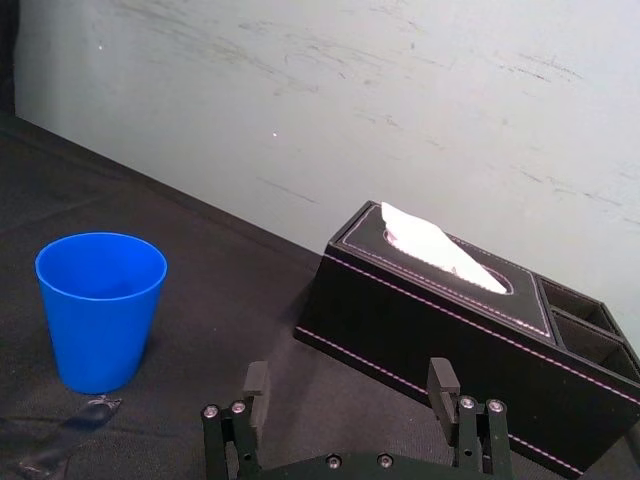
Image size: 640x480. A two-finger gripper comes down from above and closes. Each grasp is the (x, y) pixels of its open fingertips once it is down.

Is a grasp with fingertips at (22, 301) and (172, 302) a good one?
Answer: Yes

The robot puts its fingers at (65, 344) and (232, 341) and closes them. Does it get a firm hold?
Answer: No

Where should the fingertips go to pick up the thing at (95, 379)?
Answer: [[11, 306], [179, 303]]

